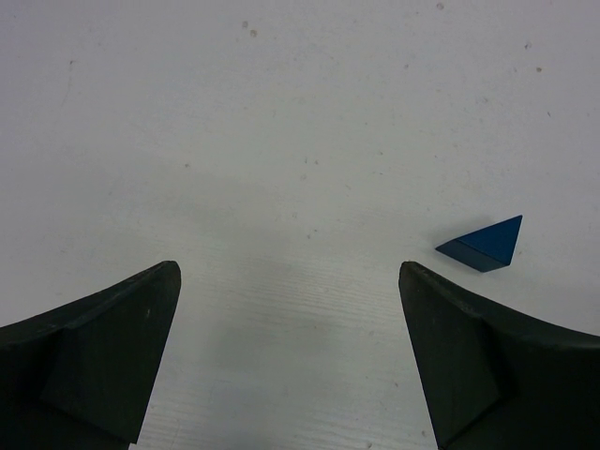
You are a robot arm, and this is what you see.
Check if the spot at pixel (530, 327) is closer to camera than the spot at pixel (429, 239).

Yes

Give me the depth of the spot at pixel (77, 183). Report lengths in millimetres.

250 mm

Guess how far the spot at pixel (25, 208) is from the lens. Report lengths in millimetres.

241 mm

